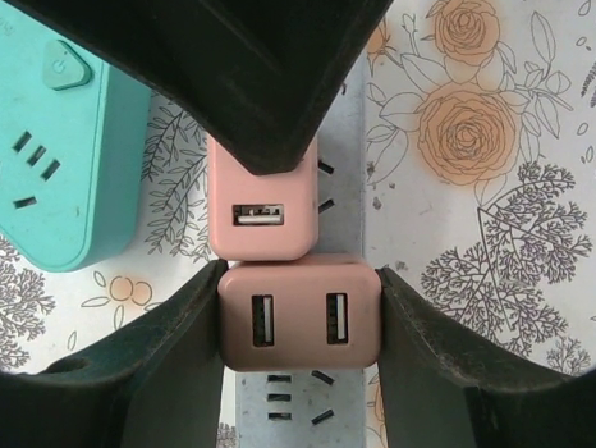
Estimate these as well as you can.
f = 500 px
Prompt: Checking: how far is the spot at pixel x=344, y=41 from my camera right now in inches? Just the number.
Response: 3.0

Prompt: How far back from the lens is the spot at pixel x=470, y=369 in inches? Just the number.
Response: 2.9

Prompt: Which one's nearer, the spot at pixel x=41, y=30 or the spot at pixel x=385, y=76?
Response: spot at pixel x=41, y=30

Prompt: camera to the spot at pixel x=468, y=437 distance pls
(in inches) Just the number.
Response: 2.4

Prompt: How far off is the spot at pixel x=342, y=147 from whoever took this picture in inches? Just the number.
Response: 6.5

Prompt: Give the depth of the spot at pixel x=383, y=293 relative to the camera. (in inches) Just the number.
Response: 4.8

